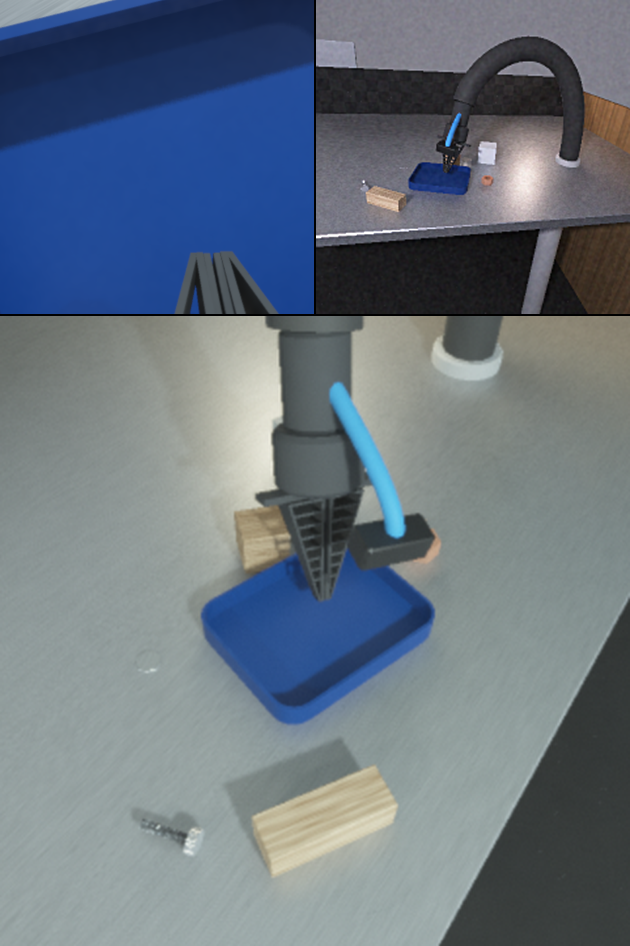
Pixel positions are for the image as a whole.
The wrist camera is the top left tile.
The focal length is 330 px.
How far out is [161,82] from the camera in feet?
0.361

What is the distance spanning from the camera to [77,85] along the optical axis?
10.7 cm

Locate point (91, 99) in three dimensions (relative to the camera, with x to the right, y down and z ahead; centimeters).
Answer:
(-2.1, -1.9, 10.9)

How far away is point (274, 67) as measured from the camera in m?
0.113

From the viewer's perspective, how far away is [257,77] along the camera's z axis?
113 mm

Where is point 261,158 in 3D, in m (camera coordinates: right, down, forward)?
(0.037, 0.000, 0.118)

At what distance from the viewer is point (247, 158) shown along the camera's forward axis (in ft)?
0.386

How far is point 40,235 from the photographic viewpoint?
0.377 ft

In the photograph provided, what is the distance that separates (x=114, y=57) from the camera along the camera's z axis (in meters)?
0.107

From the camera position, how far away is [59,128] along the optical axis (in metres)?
0.109

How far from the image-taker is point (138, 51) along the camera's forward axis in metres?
0.107
